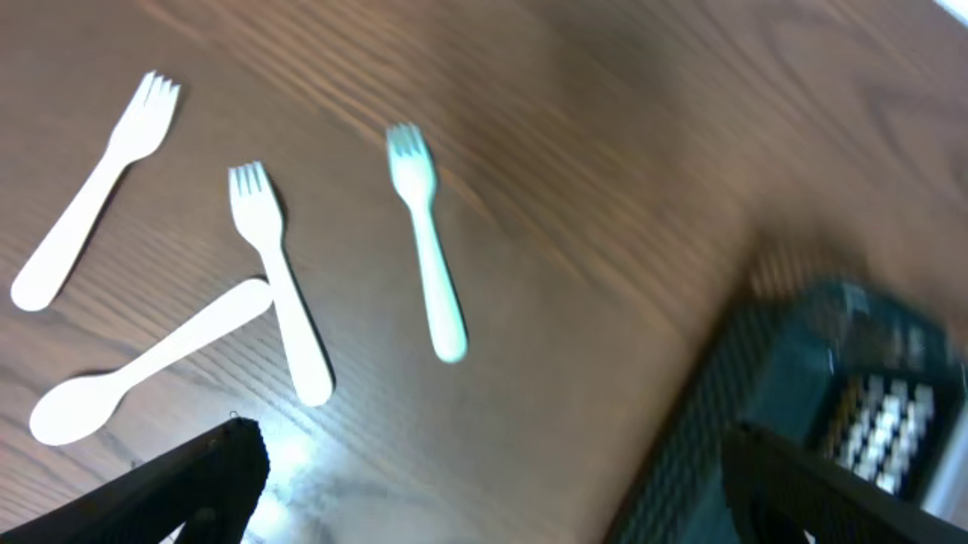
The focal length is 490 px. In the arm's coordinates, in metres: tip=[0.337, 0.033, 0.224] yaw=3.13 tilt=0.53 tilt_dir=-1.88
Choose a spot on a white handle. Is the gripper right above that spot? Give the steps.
White handle: at (41, 277)
Going straight down, the gripper lands at: (426, 338)
Gap right in the picture ≈ -0.233 m
Gap up in the picture ≈ 0.036 m
Picture right, in the arm's axes = (cos(yaw), sin(yaw)) = (cos(3.13), sin(3.13)) = (-1.000, 0.012)
Picture up, in the arm's axes = (-sin(yaw), cos(yaw)) = (-0.012, -1.000)
Move = gap right × picture right + gap up × picture up = -0.233 × (-1.000, 0.012) + 0.036 × (-0.012, -1.000) = (0.233, -0.039) m
Target = tip + move = (0.337, 0.033) + (0.233, -0.039) = (0.570, -0.006) m
Length of the move = √(0.233² + (-0.039)²) = 0.236 m
Lined up (within 0.02 m)? 0.236 ≥ 0.02, so no
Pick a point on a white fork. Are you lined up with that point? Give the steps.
White fork: at (139, 129)
Going straight down, the gripper lands at: (426, 338)
Gap right in the picture ≈ -0.183 m
Gap up in the picture ≈ 0.131 m
Picture right, in the arm's axes = (cos(yaw), sin(yaw)) = (cos(3.13), sin(3.13)) = (-1.000, 0.012)
Picture up, in the arm's axes = (-sin(yaw), cos(yaw)) = (-0.012, -1.000)
Move = gap right × picture right + gap up × picture up = -0.183 × (-1.000, 0.012) + 0.131 × (-0.012, -1.000) = (0.181, -0.133) m
Target = tip + move = (0.337, 0.033) + (0.181, -0.133) = (0.518, -0.100) m
Length of the move = √(0.181² + (-0.133)²) = 0.225 m
Lined up (within 0.02 m)? 0.225 ≥ 0.02, so no
